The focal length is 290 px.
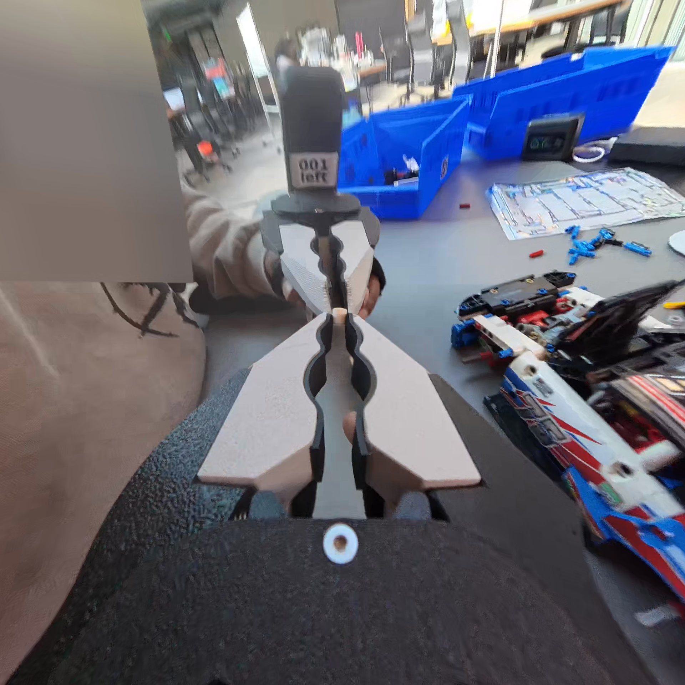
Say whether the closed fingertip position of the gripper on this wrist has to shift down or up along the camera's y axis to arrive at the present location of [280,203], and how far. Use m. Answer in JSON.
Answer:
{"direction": "up", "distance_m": 0.099}

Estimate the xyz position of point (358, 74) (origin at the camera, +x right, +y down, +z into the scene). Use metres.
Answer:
(0.119, -2.061, 2.207)

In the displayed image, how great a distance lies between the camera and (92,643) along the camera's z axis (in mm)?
39

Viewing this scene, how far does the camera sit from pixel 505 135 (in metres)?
0.53

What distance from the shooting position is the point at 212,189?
3.67 metres

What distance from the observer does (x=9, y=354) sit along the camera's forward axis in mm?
169

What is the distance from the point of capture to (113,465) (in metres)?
0.20

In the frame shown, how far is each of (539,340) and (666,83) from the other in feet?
15.98

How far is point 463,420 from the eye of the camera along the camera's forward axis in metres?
0.08

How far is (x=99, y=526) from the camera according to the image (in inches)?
7.02

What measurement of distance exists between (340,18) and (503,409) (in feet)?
20.79

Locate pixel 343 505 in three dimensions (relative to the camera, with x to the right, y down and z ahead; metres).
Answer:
(0.001, 0.108, 0.191)

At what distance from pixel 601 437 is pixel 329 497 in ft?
0.52

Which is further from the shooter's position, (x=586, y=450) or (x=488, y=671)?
(x=586, y=450)

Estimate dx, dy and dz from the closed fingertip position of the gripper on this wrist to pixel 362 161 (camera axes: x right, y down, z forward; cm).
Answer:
(4.3, -37.5, 46.6)

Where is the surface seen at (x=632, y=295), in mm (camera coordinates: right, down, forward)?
(150, -24, 148)

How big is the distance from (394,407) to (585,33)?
4.56 metres

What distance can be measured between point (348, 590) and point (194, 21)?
22.241 ft

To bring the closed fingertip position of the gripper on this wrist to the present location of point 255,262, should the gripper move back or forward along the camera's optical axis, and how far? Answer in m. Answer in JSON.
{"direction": "forward", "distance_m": 0.174}

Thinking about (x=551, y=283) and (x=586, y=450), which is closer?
(x=586, y=450)

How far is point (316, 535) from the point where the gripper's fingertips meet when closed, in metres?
0.11

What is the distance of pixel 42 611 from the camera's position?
149mm

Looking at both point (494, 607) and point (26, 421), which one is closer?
point (494, 607)

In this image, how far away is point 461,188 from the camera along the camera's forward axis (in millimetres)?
498

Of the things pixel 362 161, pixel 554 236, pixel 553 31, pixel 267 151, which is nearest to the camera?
pixel 554 236

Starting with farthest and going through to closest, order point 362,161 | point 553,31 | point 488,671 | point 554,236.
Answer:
point 553,31
point 362,161
point 554,236
point 488,671

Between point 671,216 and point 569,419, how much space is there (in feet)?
1.15
